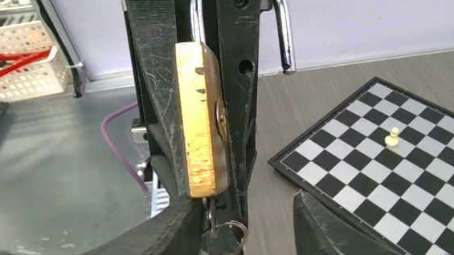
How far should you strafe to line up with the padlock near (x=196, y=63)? 1.5 cm to the left
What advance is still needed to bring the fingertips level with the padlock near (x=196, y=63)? 1.1 cm
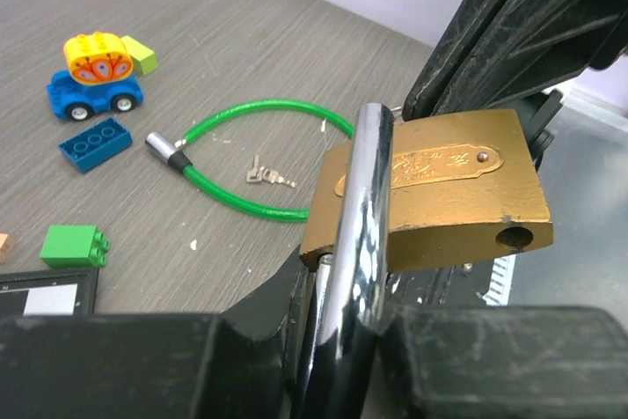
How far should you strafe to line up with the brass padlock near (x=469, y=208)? 3.7 cm to the right
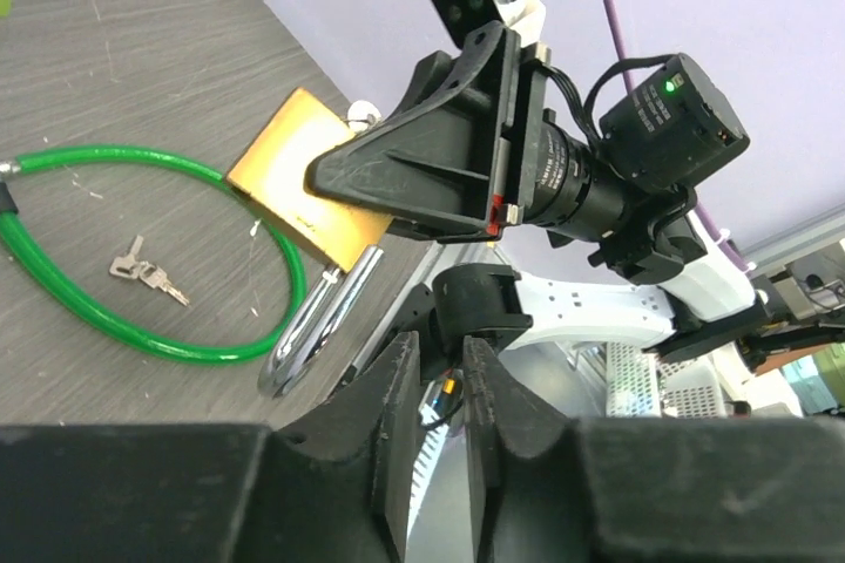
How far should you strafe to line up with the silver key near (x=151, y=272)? 21.8 cm to the left
